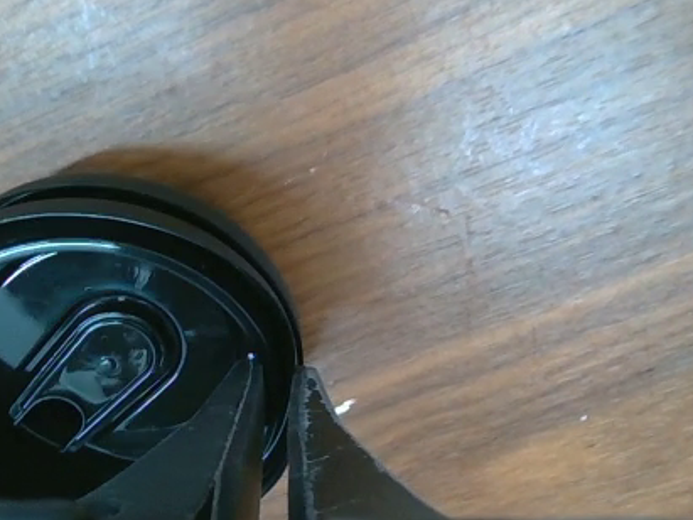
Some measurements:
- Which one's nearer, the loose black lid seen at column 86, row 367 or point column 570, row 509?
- The loose black lid seen at column 86, row 367
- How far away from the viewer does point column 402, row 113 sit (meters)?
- Roughly 0.152 meters
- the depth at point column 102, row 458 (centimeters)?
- Roughly 16.0 centimeters
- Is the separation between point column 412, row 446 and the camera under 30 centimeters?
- Yes
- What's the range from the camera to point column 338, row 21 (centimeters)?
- Roughly 14.4 centimeters
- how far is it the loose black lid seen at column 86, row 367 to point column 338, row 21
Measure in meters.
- Roughly 0.098 meters
